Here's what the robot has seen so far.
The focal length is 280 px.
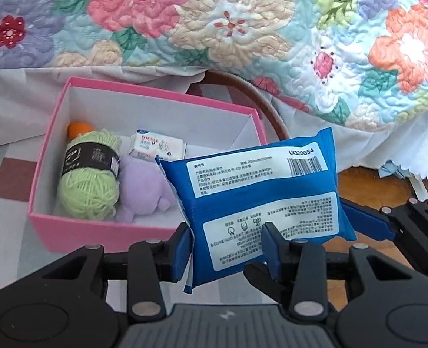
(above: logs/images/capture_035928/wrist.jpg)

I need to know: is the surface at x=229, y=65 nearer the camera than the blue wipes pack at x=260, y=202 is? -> no
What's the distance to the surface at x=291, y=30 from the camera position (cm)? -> 30.2 cm
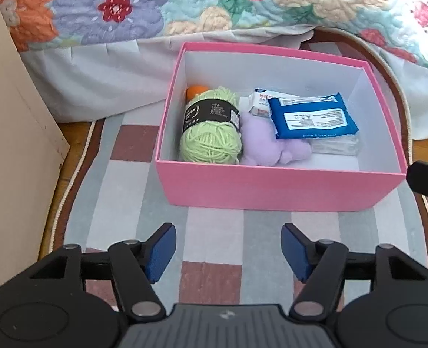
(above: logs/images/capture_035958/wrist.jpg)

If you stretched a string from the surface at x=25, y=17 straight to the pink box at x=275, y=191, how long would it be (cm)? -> 39.1 cm
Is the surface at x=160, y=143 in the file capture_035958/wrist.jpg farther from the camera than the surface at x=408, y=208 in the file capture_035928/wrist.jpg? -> yes
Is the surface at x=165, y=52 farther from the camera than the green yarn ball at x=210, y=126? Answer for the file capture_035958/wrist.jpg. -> yes
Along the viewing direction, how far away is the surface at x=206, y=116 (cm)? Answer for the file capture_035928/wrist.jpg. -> 41.6 cm
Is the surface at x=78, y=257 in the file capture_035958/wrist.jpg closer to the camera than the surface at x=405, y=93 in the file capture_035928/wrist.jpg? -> yes
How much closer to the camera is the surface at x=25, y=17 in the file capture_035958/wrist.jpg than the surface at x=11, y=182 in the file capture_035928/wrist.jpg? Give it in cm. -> 6.3 cm
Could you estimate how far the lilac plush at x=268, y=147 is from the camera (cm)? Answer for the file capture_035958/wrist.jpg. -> 36.2 cm
